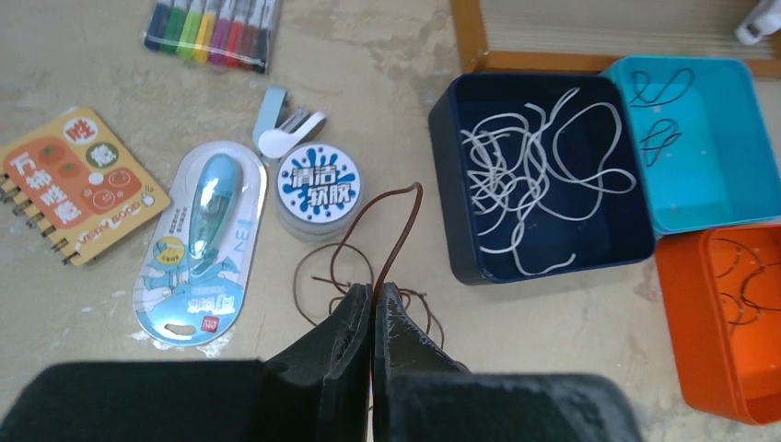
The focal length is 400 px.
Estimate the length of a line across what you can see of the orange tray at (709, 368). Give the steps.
Actual size ~ 20.5 cm
Opposite edges: (718, 228), (718, 415)
Apparent size = 415 - 228 = 187 px
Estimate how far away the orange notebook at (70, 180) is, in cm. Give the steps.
Actual size ~ 10.5 cm
Opposite edges: (28, 133), (121, 238)
Apparent size = sqrt((121 - 28)**2 + (238 - 133)**2) = 140 px
Depth = focal length * actual size / apparent size = 400 * 10.5 / 140 = 30.0 cm
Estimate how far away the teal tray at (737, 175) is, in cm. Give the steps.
Actual size ~ 20.2 cm
Opposite edges: (671, 57), (720, 225)
Apparent size = sqrt((720 - 671)**2 + (225 - 57)**2) = 175 px
Depth = focal length * actual size / apparent size = 400 * 20.2 / 175 = 46.2 cm
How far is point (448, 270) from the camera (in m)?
0.370
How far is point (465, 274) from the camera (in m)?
0.348
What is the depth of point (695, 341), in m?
0.391
